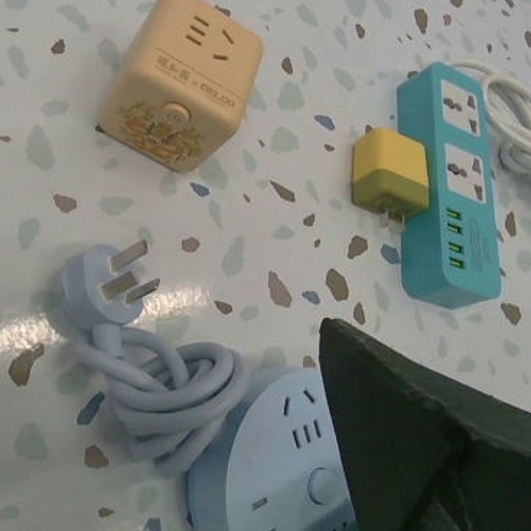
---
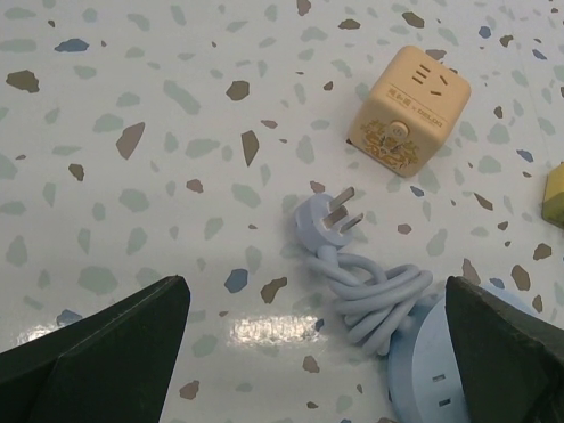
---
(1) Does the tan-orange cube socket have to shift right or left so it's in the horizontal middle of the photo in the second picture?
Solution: left
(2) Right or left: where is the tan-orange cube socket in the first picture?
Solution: left
